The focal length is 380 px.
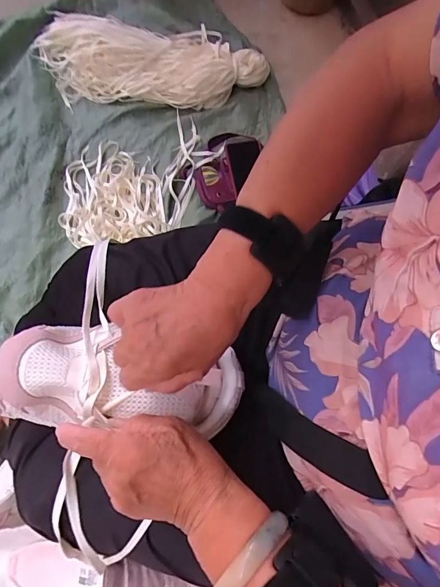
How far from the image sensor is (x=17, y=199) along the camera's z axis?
810 mm

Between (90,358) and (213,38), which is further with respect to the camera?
(213,38)

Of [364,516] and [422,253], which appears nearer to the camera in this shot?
[422,253]

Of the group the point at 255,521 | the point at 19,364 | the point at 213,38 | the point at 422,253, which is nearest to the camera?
the point at 422,253

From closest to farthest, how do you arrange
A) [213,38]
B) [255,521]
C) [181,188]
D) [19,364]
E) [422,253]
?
[422,253] → [255,521] → [19,364] → [181,188] → [213,38]

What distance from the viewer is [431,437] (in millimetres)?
182

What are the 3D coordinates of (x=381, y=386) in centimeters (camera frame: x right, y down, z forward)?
(9.6, 5.5, 22.6)

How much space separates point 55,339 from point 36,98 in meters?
0.783

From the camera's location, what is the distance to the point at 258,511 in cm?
25.5

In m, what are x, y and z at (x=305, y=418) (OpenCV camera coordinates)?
(0.068, 0.098, 0.302)

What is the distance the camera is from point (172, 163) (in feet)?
2.843

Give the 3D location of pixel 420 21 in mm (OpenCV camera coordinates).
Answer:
(129, -176, 239)

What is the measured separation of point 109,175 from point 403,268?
0.741 m

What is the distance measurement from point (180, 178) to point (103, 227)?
0.218m

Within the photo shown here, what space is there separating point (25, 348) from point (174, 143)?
0.688 metres

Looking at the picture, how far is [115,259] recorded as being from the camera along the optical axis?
0.400 metres

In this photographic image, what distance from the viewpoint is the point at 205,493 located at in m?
0.260

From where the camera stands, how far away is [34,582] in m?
0.457

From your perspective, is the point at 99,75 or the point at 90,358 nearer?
the point at 90,358

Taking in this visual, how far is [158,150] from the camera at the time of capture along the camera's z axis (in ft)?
2.879

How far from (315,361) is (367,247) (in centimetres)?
10.7

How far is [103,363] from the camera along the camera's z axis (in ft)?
1.092

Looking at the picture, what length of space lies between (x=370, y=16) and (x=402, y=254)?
53.65 inches
